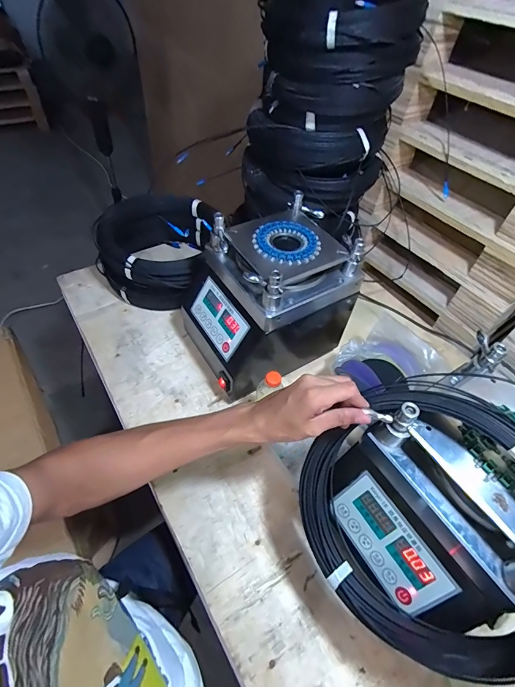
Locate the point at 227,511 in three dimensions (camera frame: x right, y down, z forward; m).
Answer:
(-0.051, 0.283, 0.585)

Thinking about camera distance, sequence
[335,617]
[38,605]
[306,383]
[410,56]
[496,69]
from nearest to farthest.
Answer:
1. [38,605]
2. [306,383]
3. [335,617]
4. [410,56]
5. [496,69]

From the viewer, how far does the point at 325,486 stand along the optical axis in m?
0.476

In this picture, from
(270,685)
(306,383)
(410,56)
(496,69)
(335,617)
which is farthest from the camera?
(496,69)

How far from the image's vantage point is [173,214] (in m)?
0.946

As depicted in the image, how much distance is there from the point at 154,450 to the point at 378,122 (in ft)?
2.731

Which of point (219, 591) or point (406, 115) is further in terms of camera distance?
point (406, 115)

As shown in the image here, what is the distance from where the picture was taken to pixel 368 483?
1.481ft

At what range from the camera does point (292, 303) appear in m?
0.578

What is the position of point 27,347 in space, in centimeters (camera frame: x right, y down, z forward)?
(-113.2, 2.0, 170.3)

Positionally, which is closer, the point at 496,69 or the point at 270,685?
the point at 270,685

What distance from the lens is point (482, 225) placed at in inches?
31.98

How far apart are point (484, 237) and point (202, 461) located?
799mm

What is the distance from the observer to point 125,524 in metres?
1.078

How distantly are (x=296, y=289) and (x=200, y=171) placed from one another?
0.944 metres

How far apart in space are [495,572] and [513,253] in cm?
70.5

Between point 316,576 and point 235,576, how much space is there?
0.411 feet

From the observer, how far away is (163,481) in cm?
60.6

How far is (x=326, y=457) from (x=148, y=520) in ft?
2.849

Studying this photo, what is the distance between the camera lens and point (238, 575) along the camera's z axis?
528mm

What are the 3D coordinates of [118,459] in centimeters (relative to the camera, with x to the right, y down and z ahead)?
(-16.1, 13.4, 40.2)

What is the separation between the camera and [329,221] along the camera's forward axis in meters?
0.902
